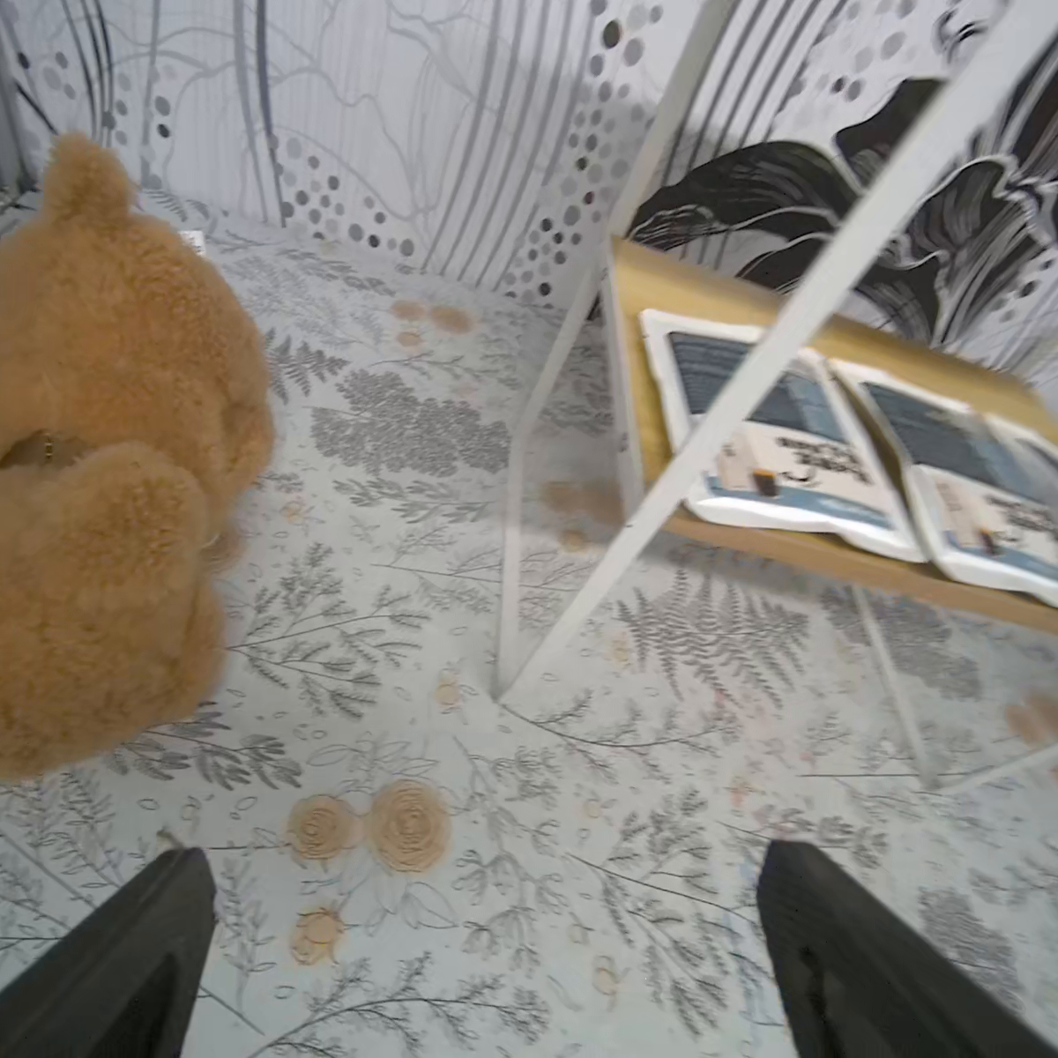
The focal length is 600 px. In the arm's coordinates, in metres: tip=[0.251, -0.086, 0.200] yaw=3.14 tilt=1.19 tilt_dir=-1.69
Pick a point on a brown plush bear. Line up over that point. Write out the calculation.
Brown plush bear: at (34, 626)
Where the gripper would land: (345, 997)
Error right in the picture ≈ -0.124 m
Error up in the picture ≈ 0.084 m
Picture right, in the arm's axes = (cos(yaw), sin(yaw)) = (cos(3.14), sin(3.14)) = (-1.000, 0.002)
Picture up, in the arm's axes = (-sin(yaw), cos(yaw)) = (-0.002, -1.000)
Move = error right × picture right + error up × picture up = -0.124 × (-1.000, 0.002) + 0.084 × (-0.002, -1.000) = (0.124, -0.084) m
Goal = tip + move = (0.251, -0.086) + (0.124, -0.084) = (0.375, -0.170) m
Distance to move = √(0.124² + (-0.084)²) = 0.150 m
Already lined up (within 0.02 m)? 0.150 ≥ 0.02, so no
